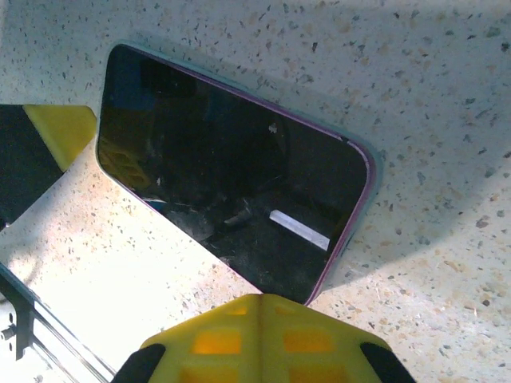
The breadth of the phone is about 8 cm.
The depth at the phone is 14 cm.
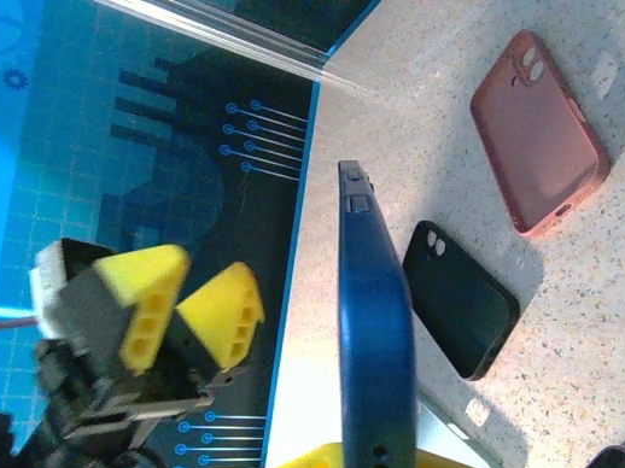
The breadth of the pink case at (539, 132) is about 8 cm.
The depth at the dark blue phone is 5 cm.
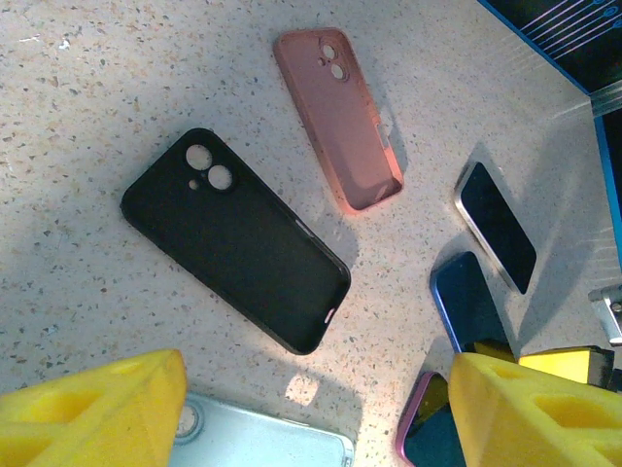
The breadth of the black case is about 8 cm.
The depth at the black case is 24 cm.
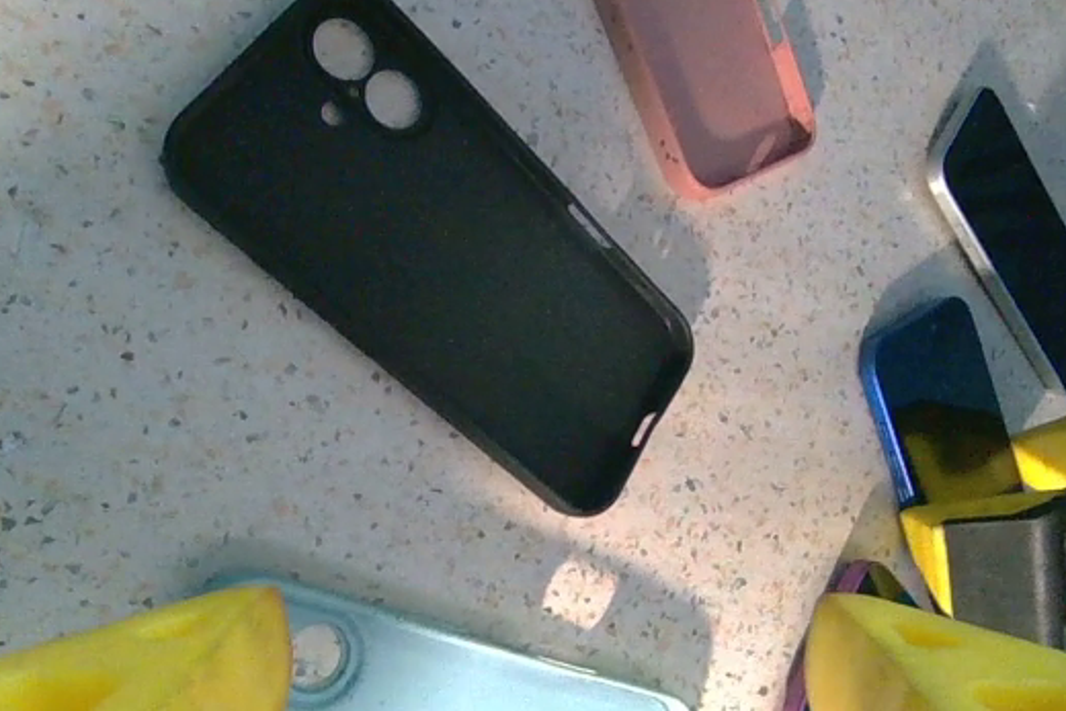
The depth at the silver-edged phone is 37 cm.
